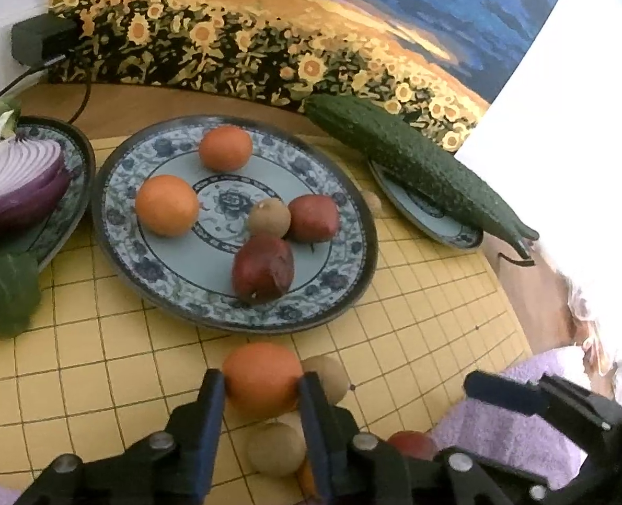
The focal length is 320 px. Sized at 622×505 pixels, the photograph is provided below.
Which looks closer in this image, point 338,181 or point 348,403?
point 348,403

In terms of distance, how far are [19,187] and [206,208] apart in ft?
0.362

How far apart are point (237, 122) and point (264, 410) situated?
0.208 m

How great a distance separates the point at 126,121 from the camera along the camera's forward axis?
22.6cm

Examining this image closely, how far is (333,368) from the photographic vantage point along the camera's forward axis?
0.461 feet

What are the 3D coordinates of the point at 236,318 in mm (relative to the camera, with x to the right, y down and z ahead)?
(-35, 31, 144)

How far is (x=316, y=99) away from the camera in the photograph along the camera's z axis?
25.1 cm

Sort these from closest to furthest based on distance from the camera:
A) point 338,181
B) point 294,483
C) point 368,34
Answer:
point 294,483 < point 338,181 < point 368,34

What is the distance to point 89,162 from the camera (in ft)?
0.506

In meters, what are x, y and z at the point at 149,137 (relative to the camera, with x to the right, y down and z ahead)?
(-0.105, -0.082, 0.188)

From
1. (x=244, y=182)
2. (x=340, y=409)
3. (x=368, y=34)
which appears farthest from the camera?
(x=368, y=34)

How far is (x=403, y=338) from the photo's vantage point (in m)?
0.198

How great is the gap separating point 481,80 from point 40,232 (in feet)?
1.434

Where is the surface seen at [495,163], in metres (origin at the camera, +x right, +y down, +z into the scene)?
(0.263, -0.132, 0.388)

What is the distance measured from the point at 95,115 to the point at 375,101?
28.1 centimetres

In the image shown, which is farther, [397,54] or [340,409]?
[397,54]

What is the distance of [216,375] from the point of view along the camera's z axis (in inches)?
4.24

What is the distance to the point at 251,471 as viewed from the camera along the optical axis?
0.381ft

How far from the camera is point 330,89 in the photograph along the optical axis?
12.24 inches

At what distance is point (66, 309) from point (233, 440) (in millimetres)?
104

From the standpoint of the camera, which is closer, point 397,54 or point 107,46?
point 107,46

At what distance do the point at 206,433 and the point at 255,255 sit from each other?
86 mm

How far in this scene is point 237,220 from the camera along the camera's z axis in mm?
190
